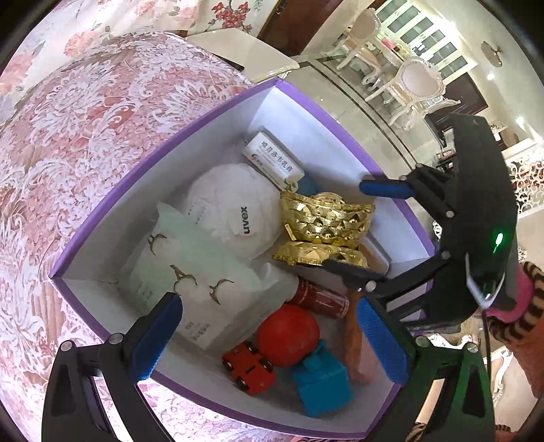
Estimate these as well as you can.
How many m is the white uvex mask from the camera along each axis? The axes are x right, y down, z forward; give signed x, y, z.
-0.033, -0.026, 0.199
Provide the 3D position vector of the red ball in the camera's frame, axes x right, y down, z forward, in m.
0.019, 0.092, 0.175
Camera-frame coordinates of the red toy car (x right, y down, z forward), in m?
-0.019, 0.124, 0.163
